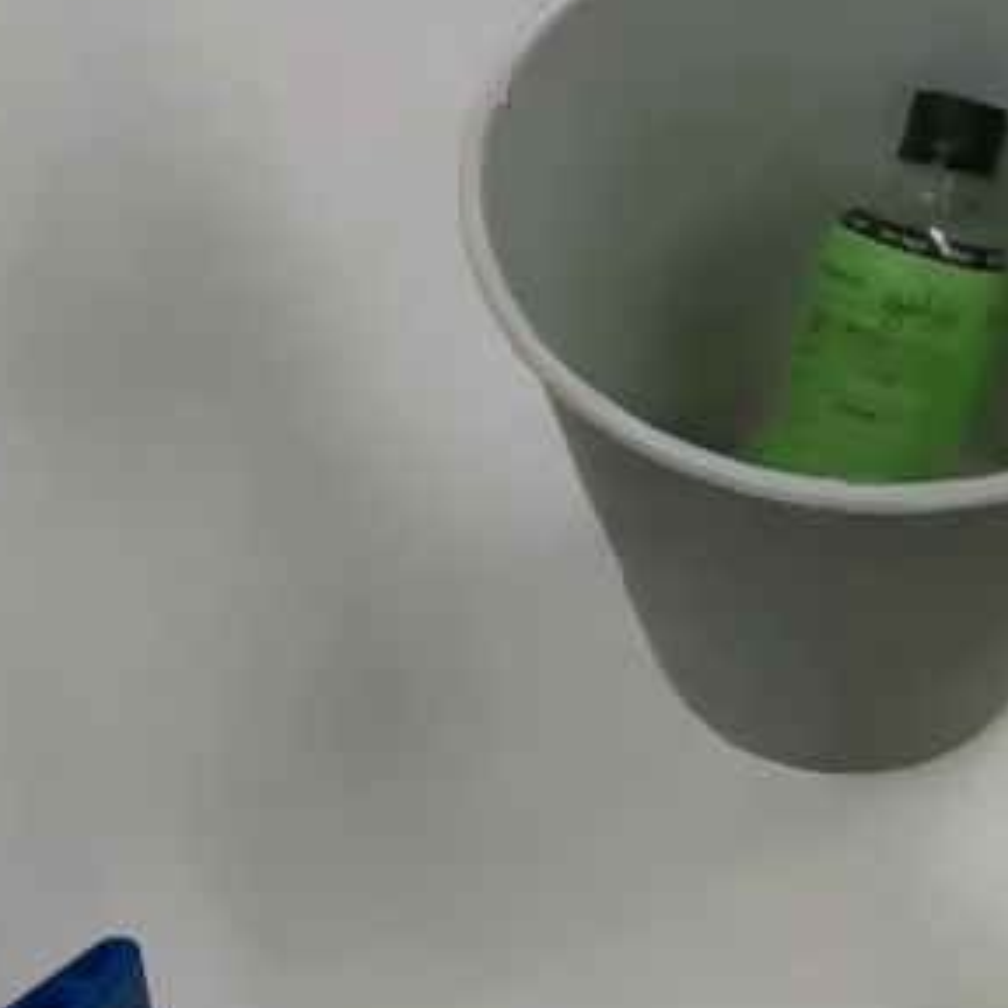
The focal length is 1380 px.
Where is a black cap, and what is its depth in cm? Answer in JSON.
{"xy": [932, 124], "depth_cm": 41.4}
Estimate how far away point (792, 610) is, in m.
0.36
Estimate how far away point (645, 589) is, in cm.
42.6
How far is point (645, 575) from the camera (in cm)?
40.5
